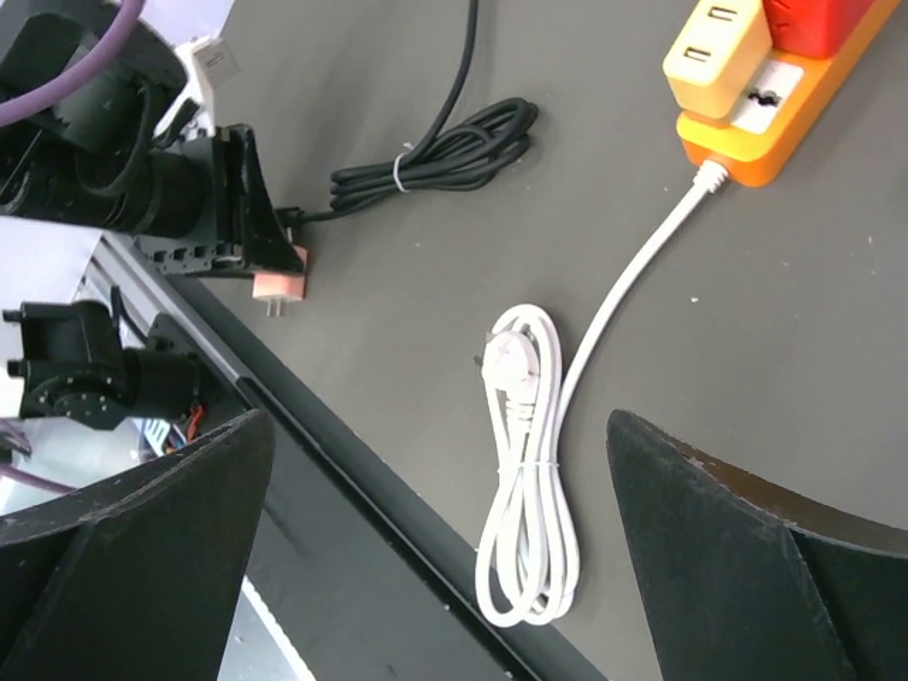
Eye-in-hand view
TCP to the small yellow plug at x=724, y=46 along tool axis	16.3 centimeters.
lateral move to align with the small yellow plug at x=724, y=46	Right 11.7 centimeters.
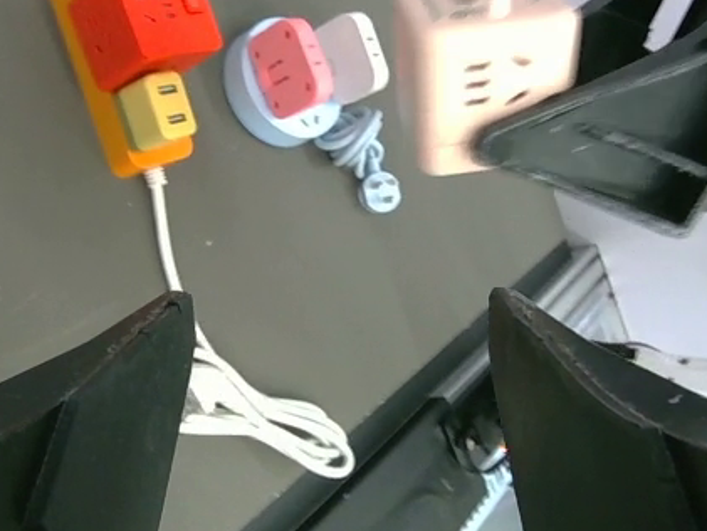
TCP to the plug at x=487, y=44 along tool axis	10.3 centimeters.
lateral move to align with the plug at x=487, y=44	Right 4.9 centimeters.
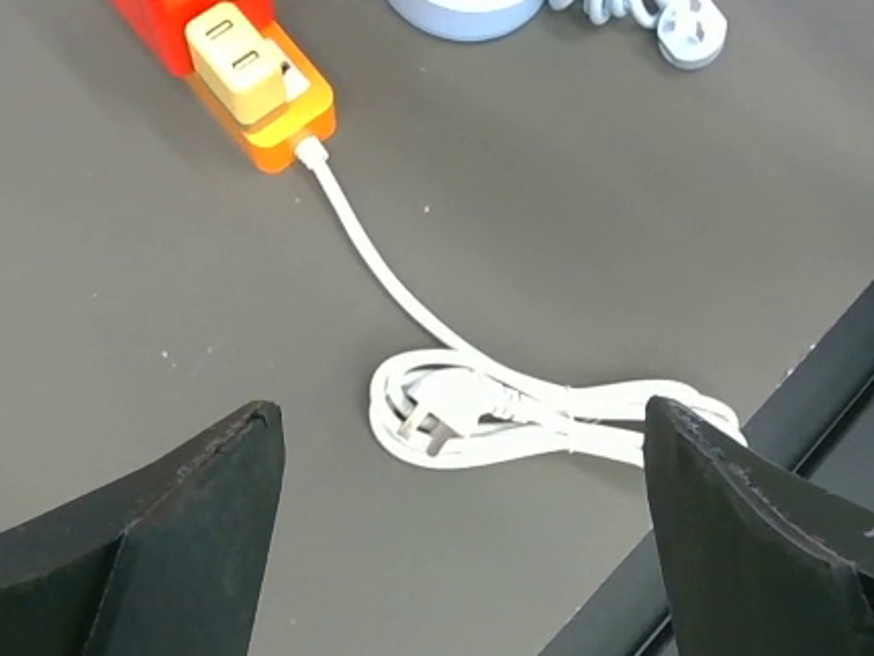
TCP to the white plug at x=693, y=23 along tool axis	31.8 centimeters.
lateral move to align with the white plug at x=693, y=23	Right 12.5 centimeters.
